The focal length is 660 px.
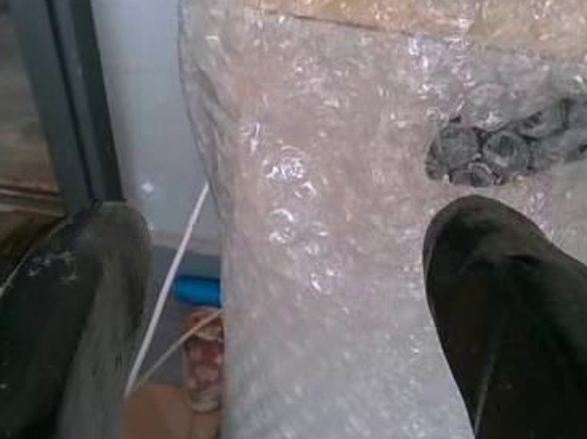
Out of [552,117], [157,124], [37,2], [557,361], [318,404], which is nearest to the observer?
[557,361]

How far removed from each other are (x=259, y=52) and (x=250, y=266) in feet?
0.267

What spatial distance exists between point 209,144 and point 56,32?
65.4cm

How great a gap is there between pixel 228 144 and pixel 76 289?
0.433ft

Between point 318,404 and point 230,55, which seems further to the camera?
point 318,404

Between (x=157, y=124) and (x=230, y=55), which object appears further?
(x=157, y=124)

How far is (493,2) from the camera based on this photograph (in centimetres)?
14.5

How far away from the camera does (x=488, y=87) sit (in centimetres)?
15.4

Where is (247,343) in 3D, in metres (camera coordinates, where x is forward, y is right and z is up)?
(0.260, -0.018, -0.049)

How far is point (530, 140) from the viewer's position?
0.517ft

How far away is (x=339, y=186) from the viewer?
182 mm

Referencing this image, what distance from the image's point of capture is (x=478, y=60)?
0.497ft

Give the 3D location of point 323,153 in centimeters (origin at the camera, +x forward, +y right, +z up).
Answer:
(17.9, 0.8, 1.8)

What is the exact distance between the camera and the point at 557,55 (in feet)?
0.482

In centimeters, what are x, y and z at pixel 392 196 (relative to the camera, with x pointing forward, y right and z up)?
(17.7, 2.6, 0.6)

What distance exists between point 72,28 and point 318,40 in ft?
2.305

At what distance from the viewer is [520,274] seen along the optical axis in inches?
3.10

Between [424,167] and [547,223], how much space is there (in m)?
0.034

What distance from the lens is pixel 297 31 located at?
0.535ft

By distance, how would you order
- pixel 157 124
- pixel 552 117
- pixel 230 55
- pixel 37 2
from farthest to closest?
pixel 157 124
pixel 37 2
pixel 230 55
pixel 552 117

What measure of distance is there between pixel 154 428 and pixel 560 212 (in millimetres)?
837

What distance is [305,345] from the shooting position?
22.9 centimetres

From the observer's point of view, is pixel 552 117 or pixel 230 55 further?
pixel 230 55
